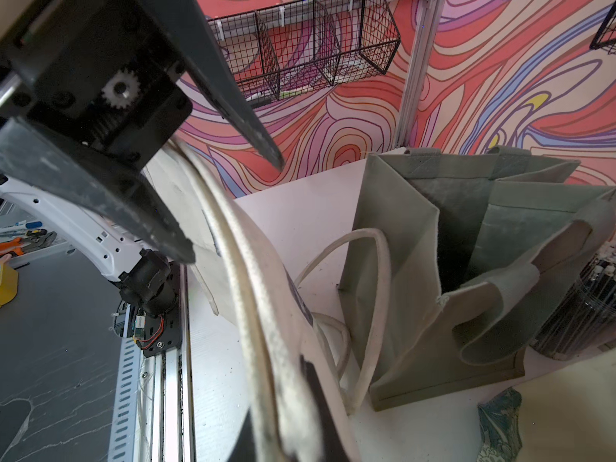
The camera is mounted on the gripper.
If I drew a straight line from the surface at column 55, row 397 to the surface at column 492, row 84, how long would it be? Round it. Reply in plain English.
The Euclidean distance from the surface at column 55, row 397 to the surface at column 492, row 84 measures 105 cm.
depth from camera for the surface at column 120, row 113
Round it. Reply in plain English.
By my estimate, the surface at column 120, row 113 is 12 cm from the camera.
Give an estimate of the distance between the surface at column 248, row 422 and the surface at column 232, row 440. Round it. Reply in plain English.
The straight-line distance between the surface at column 248, row 422 and the surface at column 232, row 440 is 44 cm.
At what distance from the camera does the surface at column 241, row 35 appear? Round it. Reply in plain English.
The surface at column 241, row 35 sits 52 cm from the camera.
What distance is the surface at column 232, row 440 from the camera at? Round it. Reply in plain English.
The camera is separated from the surface at column 232, row 440 by 40 cm.
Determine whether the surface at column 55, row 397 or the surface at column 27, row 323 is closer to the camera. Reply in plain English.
Between the surface at column 55, row 397 and the surface at column 27, row 323, the one more in the foreground is the surface at column 55, row 397.
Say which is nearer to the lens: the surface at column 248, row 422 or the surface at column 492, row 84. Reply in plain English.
Of the surface at column 492, row 84 and the surface at column 248, row 422, the one nearer the lens is the surface at column 248, row 422.
